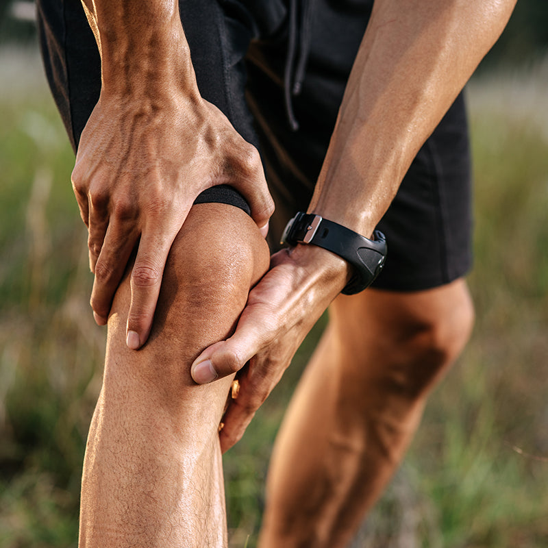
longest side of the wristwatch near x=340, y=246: 3 inches
